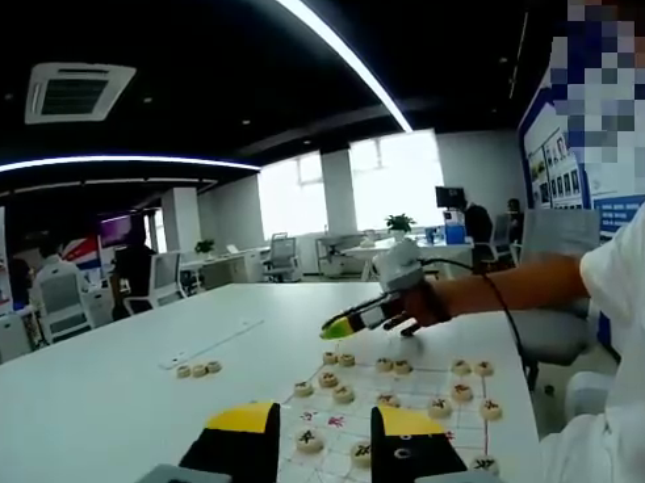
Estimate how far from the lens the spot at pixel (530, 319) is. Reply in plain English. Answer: 0.97 m or so.
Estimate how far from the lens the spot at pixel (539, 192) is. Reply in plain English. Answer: 3.07 m or so.
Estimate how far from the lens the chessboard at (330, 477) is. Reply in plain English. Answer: 0.18 m or so.
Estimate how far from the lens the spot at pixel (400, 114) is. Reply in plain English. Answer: 3.62 m or so.
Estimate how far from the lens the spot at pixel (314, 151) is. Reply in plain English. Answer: 5.42 m or so.
